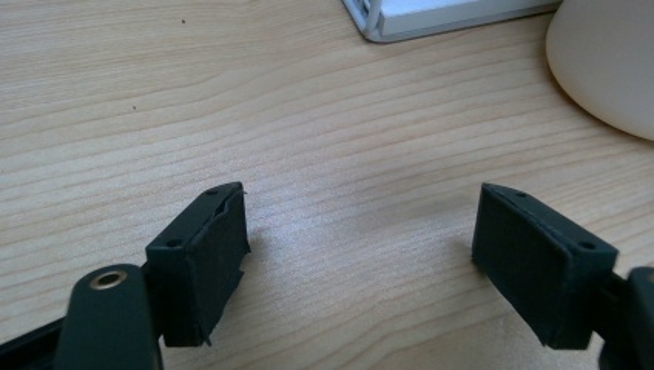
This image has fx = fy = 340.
Estimate how far pixel (605, 279) lies from pixel (238, 218) in the physical scene. Answer in cm. Number only.
Answer: 7.9
Does the gap between the lens and pixel (296, 278) exceed 20 cm?
Answer: No.
When you look at this photo, can you tell me which of the two, pixel (238, 218) or pixel (418, 204), is positioned farther away from the camera that took it?
Answer: pixel (418, 204)
What's the depth to pixel (502, 267) in cm? Number only.
Answer: 8.1
Is the distance from the camera to pixel (381, 326) greater than the distance to pixel (605, 279)?
Answer: Yes.
